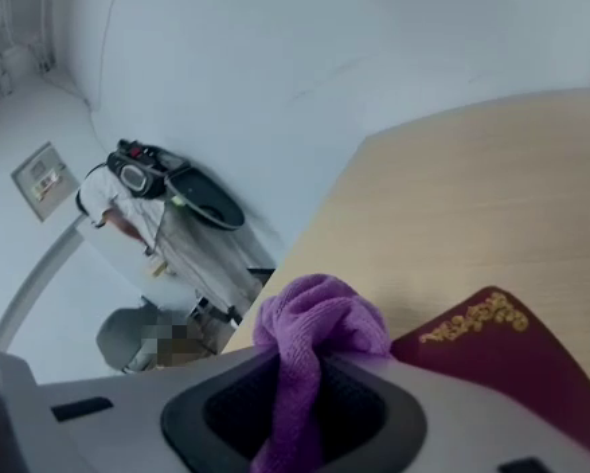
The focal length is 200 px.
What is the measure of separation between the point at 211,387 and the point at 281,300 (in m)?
0.057

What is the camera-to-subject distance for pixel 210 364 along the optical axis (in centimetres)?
7.0

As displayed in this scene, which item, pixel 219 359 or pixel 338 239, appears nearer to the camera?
pixel 219 359

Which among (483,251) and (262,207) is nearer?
(483,251)

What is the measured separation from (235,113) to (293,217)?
589 mm

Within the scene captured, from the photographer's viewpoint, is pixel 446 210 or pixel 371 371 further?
pixel 446 210

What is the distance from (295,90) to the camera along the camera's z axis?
627mm

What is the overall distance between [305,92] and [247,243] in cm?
119.8

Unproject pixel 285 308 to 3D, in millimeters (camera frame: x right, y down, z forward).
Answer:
(-5, 38, 104)

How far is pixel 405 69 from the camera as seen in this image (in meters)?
0.426

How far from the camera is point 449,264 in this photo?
15.6 cm

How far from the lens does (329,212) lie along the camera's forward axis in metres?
0.350

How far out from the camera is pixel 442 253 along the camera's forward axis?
16.9 cm

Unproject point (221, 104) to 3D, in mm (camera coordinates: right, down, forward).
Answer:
(-330, -593, 794)

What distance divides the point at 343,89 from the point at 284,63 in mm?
221

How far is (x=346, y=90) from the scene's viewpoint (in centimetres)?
55.2

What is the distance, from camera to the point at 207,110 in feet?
2.796

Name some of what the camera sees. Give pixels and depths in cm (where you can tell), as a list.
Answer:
- cloth (313,320): 9.1 cm
- book (535,379)
